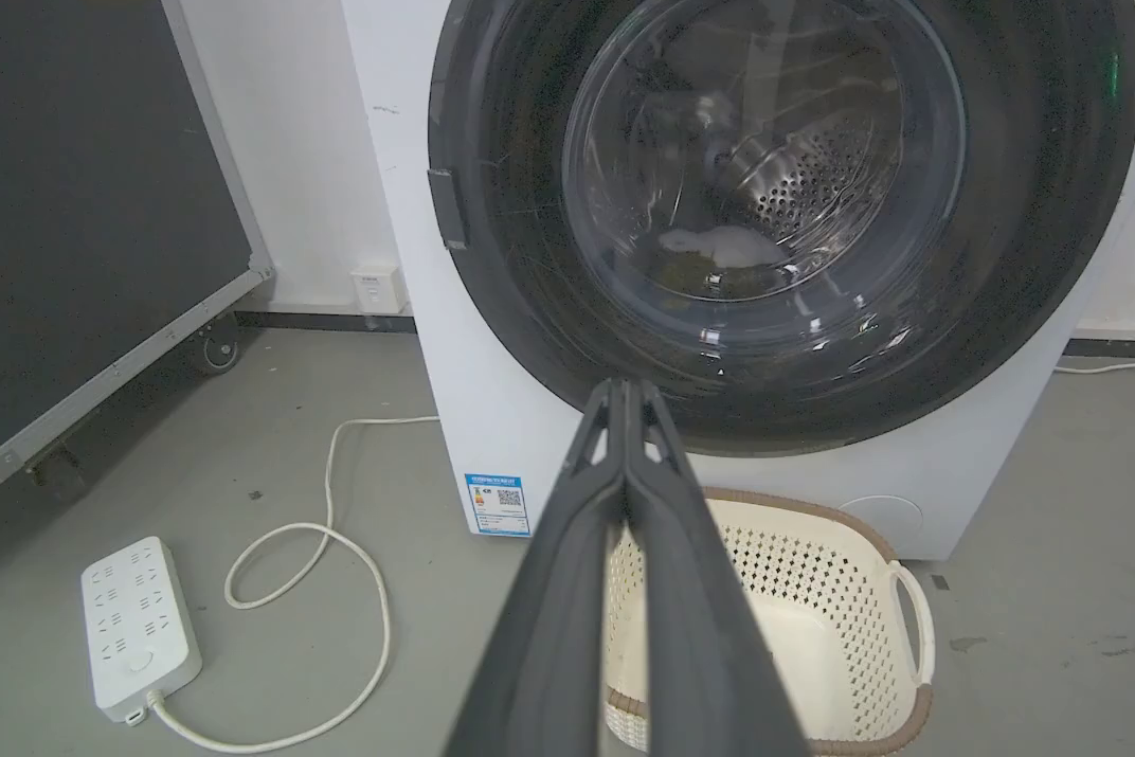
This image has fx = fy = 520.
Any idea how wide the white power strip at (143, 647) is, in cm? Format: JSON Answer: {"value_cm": 11.1}
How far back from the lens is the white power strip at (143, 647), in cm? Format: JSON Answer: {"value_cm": 55.4}
